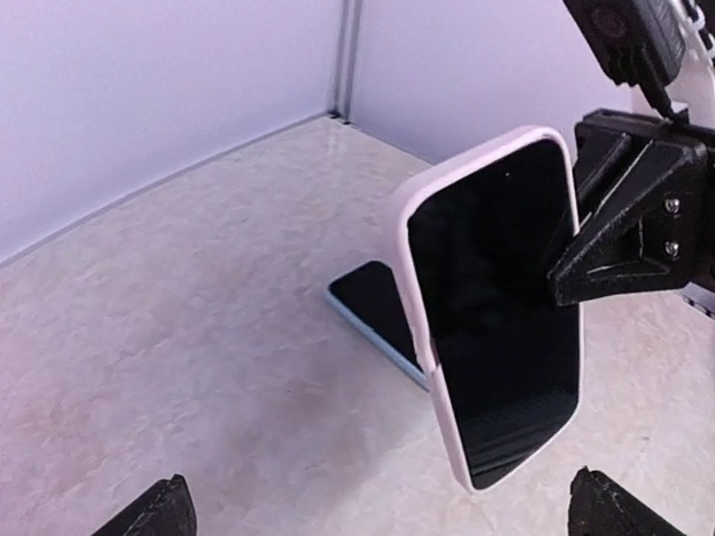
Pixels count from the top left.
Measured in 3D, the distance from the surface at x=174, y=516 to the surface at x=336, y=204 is 49.1 cm.
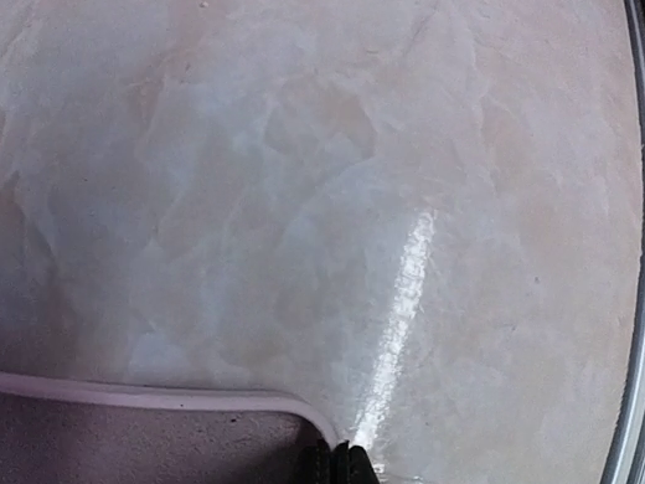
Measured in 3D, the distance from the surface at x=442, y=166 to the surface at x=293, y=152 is 4.3 cm.
